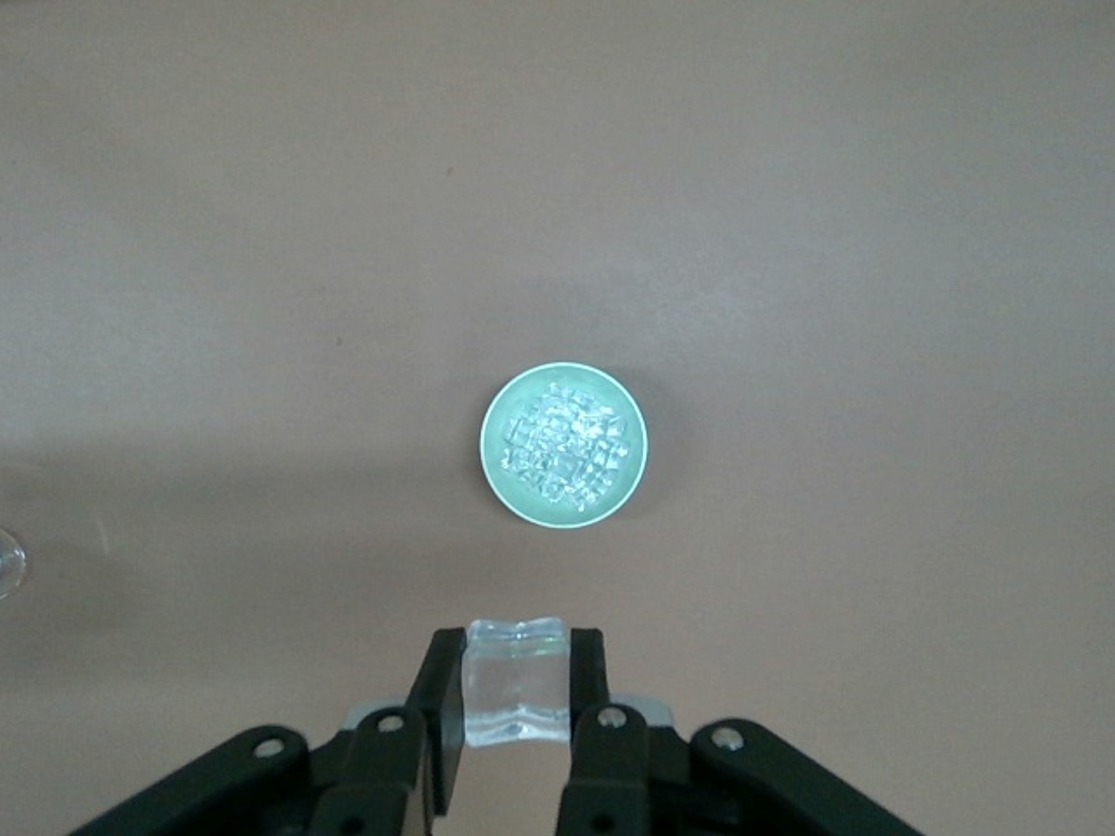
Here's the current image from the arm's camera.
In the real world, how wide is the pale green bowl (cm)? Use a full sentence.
The true width of the pale green bowl is 13.6cm.

